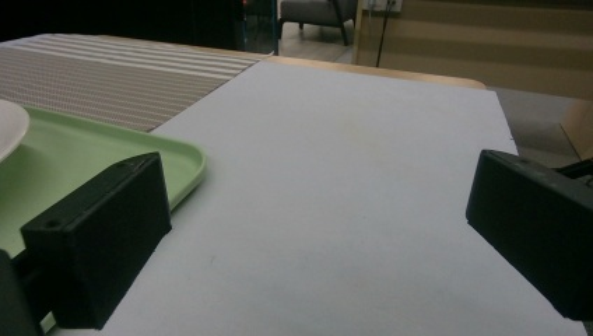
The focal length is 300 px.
The green tray at pixel column 84, row 168 or the spot at pixel column 91, row 105, farther from camera? Return JSON.
Answer: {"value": "spot at pixel column 91, row 105"}
hey which is further back, the spot at pixel column 271, row 94 or the white cover at pixel column 350, row 174
Return JSON.
Answer: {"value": "spot at pixel column 271, row 94"}
the camera and the spot at pixel column 250, row 148 less than 20 inches apart? Return JSON.
Answer: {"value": true}
